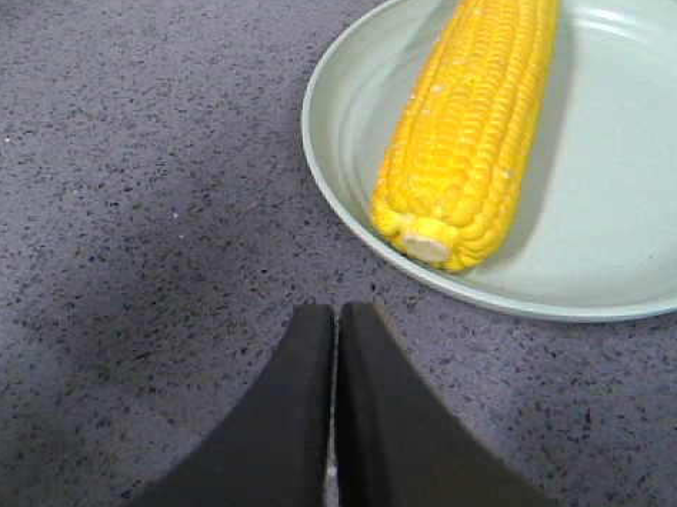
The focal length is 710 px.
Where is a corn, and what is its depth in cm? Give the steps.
Position in the image: (454, 159)
Opposite edges: (416, 84), (536, 114)
Size in pixels = √((536 - 416)² + (114 - 84)²) = 124 px
Real size ≈ 4.7 cm
Depth = focal length · real size / size in pixels = 710 · 4.7 / 124 = 26.9 cm
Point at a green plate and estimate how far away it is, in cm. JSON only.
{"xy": [657, 204], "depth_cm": 27.6}
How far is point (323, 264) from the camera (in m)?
0.269
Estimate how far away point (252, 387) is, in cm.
8.8
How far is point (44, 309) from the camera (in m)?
0.265
